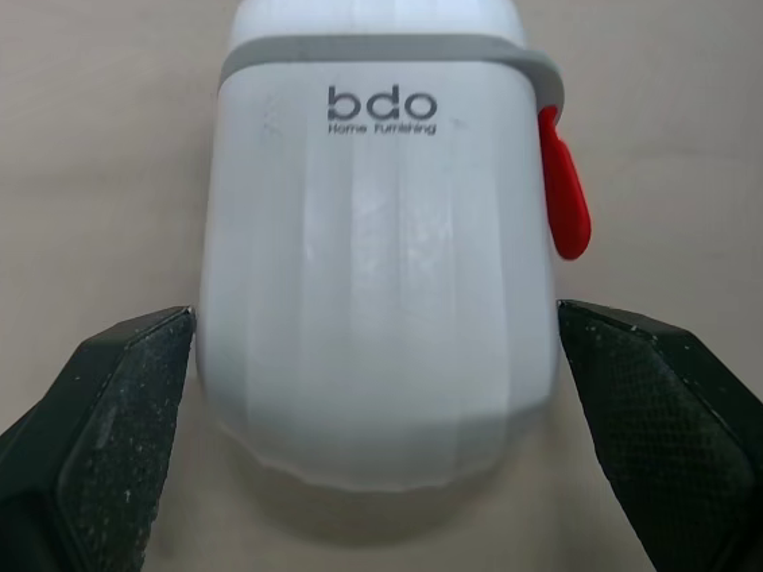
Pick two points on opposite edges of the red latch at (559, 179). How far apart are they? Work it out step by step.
Real size ≈ 3.1 cm
Edge pixels: (542, 111), (579, 256)
Apparent size = √((579 − 542)² + (256 − 111)²) = 150 px
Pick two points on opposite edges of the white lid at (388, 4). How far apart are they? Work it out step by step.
Real size ≈ 5.5 cm
Edge pixels: (240, 6), (513, 4)
Apparent size = √((513 − 240)² + (6 − 4)²) = 273 px
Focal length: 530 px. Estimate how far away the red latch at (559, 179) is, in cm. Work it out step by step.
Distance = focal length × real size / apparent size = 530 × 3.1 / 150 = 11.0 cm
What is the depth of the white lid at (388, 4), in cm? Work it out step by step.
Distance = focal length × real size / apparent size = 530 × 5.5 / 273 = 10.7 cm
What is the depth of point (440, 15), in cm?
10.0
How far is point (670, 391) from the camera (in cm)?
6.7
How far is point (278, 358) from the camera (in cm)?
7.9
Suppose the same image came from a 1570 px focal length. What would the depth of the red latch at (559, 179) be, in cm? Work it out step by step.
Distance = focal length × real size / apparent size = 1570 × 3.1 / 150 = 32.4 cm
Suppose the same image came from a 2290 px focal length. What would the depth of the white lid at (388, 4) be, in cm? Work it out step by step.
Distance = focal length × real size / apparent size = 2290 × 5.5 / 273 = 46.1 cm
